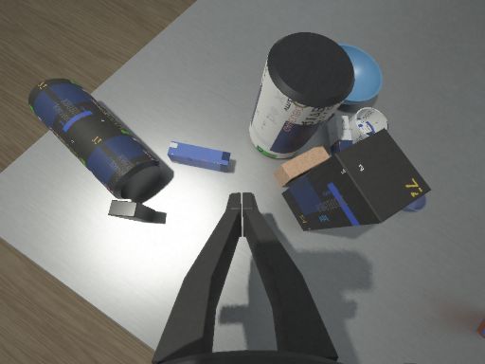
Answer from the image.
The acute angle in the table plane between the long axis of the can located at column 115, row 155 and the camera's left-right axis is 43°.
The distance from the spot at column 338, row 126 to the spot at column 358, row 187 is 15.7 centimetres.
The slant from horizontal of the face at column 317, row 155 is 0°.
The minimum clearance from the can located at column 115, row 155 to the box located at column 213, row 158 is 1.2 centimetres.
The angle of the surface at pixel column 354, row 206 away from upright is 0°.
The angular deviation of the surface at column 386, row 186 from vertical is 90°.
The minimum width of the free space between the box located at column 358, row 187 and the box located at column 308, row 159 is 0.7 centimetres.
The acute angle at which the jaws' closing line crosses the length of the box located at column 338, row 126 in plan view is 89°.
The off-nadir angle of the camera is 17°.
